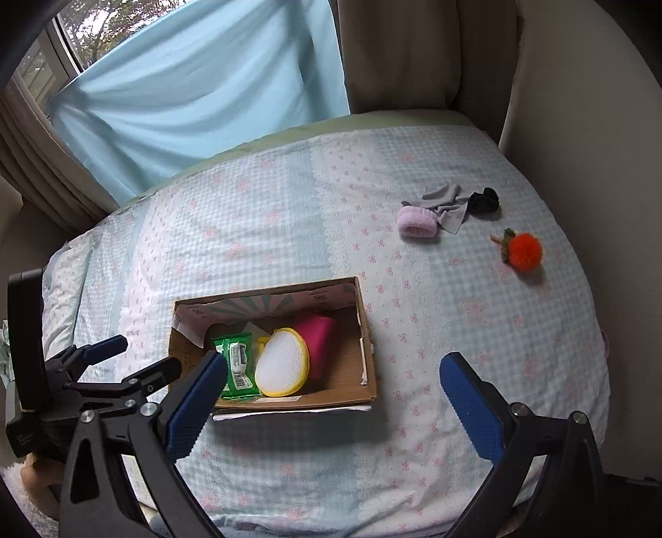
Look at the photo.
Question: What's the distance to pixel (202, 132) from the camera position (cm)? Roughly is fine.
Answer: 81 cm

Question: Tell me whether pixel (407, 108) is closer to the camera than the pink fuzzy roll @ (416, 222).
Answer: No

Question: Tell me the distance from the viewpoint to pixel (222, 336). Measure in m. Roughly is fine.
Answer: 0.40 m

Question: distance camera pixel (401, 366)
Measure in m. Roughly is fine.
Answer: 0.37 m

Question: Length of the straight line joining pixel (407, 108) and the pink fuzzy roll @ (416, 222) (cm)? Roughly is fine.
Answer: 54 cm

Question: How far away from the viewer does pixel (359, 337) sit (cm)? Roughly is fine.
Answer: 40 cm

